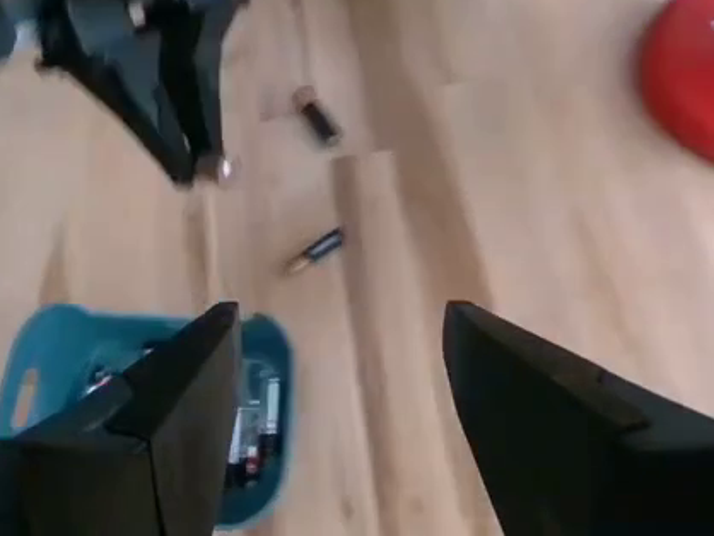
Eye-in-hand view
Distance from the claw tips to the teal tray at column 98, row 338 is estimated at 27.3 cm.
